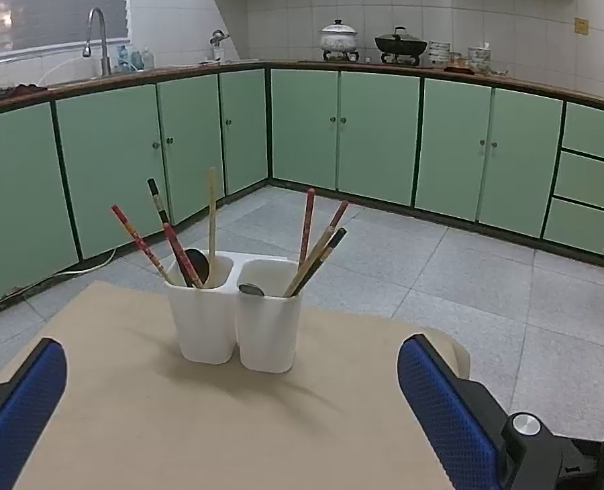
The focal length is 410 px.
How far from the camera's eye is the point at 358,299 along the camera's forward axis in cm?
151.8

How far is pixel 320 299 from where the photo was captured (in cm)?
151.5

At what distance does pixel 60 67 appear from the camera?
1.674 meters

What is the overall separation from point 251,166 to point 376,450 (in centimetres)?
217.9

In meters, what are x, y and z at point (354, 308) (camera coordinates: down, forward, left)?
(0.227, 1.461, -0.189)

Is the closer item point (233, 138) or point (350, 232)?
point (350, 232)

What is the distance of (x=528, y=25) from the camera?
1884mm

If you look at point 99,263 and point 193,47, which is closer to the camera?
point 99,263

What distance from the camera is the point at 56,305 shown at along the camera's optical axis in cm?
135.7

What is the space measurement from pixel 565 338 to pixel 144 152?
73.70 inches

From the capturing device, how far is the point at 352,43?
221.9 cm

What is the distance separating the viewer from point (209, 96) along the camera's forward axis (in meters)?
1.935

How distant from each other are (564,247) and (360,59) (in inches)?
66.52

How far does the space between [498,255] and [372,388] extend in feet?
5.354

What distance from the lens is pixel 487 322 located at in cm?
138.3

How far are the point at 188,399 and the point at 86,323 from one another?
21.8cm

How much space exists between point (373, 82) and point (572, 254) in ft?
4.488

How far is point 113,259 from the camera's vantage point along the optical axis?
66.35 inches

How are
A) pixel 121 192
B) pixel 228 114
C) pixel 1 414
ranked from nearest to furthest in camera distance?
pixel 1 414, pixel 121 192, pixel 228 114

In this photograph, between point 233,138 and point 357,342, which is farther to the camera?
point 233,138

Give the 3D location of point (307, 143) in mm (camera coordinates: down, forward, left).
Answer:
(-595, 2374, -42)

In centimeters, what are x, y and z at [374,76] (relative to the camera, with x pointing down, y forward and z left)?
(-85.8, 199.3, -39.7)

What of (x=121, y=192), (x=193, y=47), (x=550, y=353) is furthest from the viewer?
(x=193, y=47)
